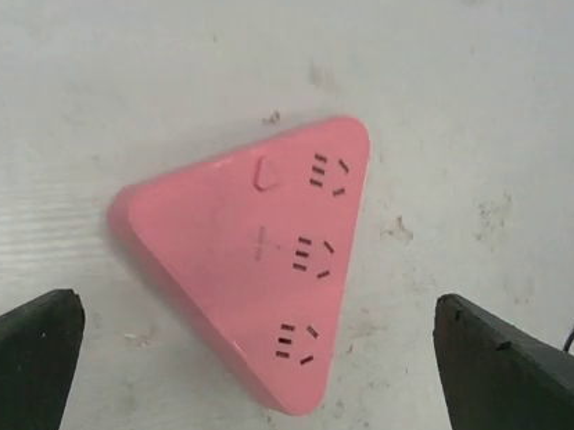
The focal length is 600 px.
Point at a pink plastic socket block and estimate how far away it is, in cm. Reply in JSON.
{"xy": [233, 228], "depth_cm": 26.9}
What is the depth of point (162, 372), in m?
0.29
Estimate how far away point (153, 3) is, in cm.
30.7
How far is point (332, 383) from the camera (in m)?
0.33
